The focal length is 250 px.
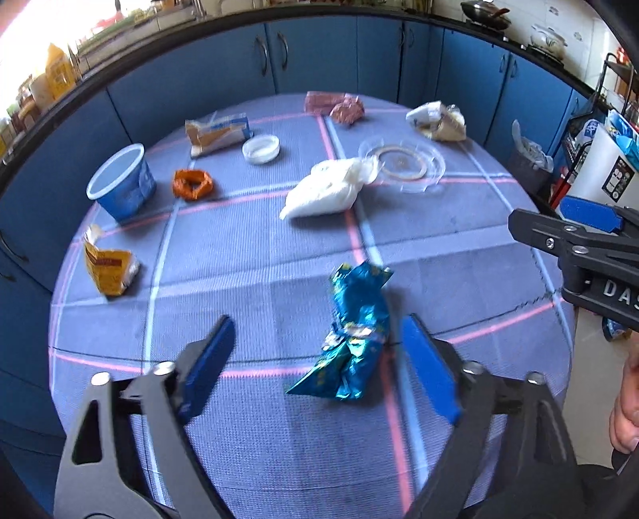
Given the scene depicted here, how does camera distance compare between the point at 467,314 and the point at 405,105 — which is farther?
the point at 405,105

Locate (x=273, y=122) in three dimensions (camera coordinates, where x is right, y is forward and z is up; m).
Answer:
(-0.060, 0.294, 0.182)

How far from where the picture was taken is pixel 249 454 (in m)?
0.106

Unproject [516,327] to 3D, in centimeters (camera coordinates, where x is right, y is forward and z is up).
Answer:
(14.6, 13.2, -5.2)

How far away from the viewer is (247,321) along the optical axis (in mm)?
152

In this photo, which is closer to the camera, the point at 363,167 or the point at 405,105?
the point at 363,167

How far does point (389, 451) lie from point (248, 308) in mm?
128

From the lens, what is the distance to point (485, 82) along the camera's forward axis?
817mm

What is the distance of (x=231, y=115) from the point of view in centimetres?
32.2

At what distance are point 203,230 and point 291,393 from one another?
0.502 feet

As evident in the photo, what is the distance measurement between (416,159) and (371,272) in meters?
0.169

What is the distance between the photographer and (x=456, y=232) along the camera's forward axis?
181mm

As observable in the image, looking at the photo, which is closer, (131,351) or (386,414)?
(386,414)

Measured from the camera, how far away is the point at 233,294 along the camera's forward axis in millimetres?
163

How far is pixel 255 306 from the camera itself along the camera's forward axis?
158mm

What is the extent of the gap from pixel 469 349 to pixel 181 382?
159 mm

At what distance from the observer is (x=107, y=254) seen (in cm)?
15.7
